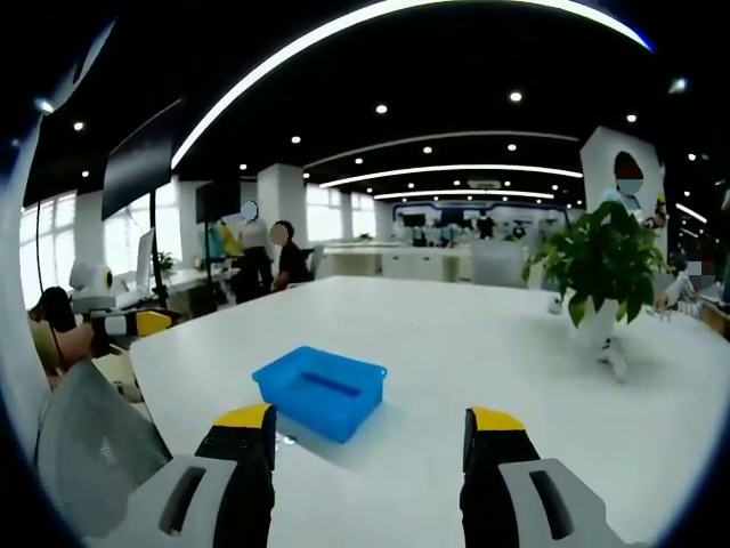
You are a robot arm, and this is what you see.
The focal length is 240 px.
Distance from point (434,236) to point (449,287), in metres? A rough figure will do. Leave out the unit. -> 4.38
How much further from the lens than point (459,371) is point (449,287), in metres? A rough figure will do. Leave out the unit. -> 0.63
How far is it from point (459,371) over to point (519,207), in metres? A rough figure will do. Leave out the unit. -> 5.25
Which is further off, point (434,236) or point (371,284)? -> point (434,236)
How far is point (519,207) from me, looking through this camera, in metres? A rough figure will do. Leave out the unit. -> 4.19
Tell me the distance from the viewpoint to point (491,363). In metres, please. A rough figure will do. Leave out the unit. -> 0.41
